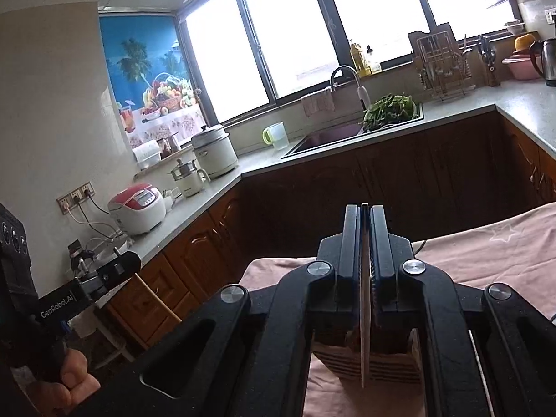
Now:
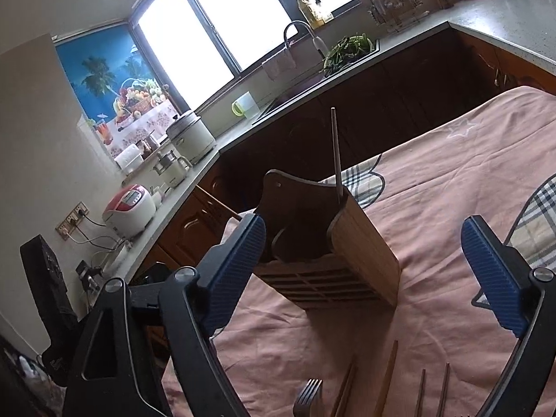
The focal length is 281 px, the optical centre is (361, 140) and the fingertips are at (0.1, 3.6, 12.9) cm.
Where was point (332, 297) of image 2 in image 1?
[372, 373]
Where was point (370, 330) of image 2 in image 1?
[404, 410]
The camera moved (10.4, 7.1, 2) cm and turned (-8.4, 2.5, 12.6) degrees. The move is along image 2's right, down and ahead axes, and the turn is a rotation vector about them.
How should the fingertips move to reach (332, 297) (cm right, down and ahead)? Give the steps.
Match in image 1: (372, 373)
Lens distortion: too large to triangulate
Depth by eye ≈ 29.0 cm
Right of the camera ≈ -3.3 cm
Down from the camera ≈ 18.4 cm
From the fingertips = (right, down, depth) - fingertips = (-3.3, 18.4, 29.0) - (0.1, 3.6, 12.9) = (-3.4, 14.8, 16.1) cm
Would the fingertips close on that exact spot? no
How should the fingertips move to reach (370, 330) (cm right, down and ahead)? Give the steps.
Match in image 1: (404, 410)
Lens distortion: too large to triangulate
Depth by eye ≈ 26.4 cm
Right of the camera ≈ 1.1 cm
Down from the camera ≈ 21.5 cm
From the fingertips = (right, down, depth) - fingertips = (1.1, 21.5, 26.4) - (0.1, 3.6, 12.9) = (1.0, 17.9, 13.5) cm
Would the fingertips close on that exact spot? no
